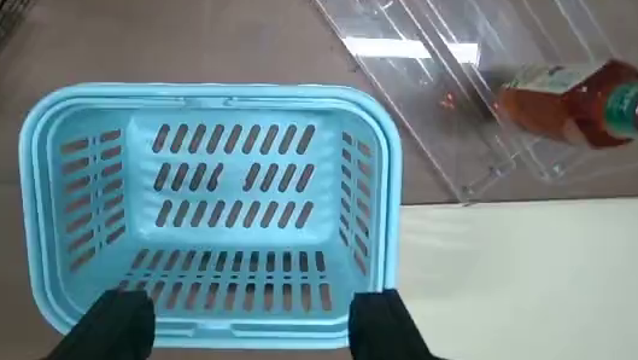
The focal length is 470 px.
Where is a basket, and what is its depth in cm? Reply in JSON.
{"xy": [239, 203], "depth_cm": 58.2}
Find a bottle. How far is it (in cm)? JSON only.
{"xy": [601, 104], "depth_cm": 33.9}
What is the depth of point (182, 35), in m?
0.549
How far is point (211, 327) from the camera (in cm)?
42.5
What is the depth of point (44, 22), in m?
0.548
